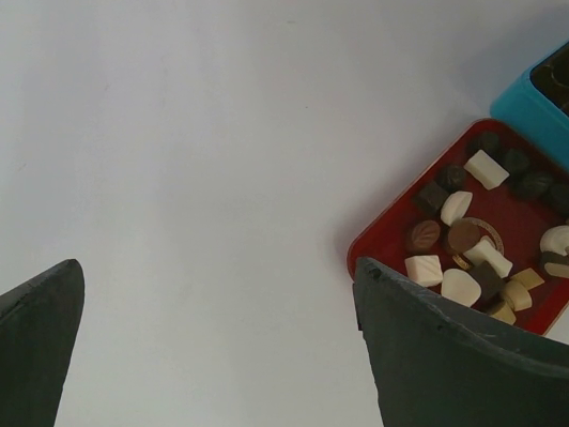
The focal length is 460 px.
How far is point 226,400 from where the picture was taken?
36.8 centimetres

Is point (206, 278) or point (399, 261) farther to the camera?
point (399, 261)

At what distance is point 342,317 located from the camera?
41.0 cm

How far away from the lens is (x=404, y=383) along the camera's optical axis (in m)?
0.113

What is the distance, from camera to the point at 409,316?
0.359 feet

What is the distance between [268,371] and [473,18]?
465mm

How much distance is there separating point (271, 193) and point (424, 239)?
0.473ft

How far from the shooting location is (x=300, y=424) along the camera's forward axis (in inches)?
14.65

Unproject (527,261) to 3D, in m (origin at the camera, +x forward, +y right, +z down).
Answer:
(0.462, 0.225, 0.045)

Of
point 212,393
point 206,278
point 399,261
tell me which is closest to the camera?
point 212,393

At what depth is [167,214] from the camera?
16.28 inches

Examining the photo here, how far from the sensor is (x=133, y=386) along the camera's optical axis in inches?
14.07

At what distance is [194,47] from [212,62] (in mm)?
28

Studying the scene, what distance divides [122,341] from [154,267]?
68 millimetres

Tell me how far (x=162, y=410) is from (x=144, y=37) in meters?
0.371

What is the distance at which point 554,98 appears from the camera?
490 mm

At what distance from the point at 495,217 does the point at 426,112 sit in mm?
127

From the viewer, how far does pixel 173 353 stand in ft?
1.222

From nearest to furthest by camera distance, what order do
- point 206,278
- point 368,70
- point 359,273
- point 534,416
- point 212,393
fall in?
point 534,416 < point 359,273 < point 212,393 < point 206,278 < point 368,70

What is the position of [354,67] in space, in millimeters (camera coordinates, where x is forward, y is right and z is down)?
(510, 74, -157)

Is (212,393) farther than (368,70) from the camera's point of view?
No

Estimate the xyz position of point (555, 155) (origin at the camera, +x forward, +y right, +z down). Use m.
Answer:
(0.486, 0.262, -0.056)

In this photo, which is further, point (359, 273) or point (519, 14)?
point (519, 14)
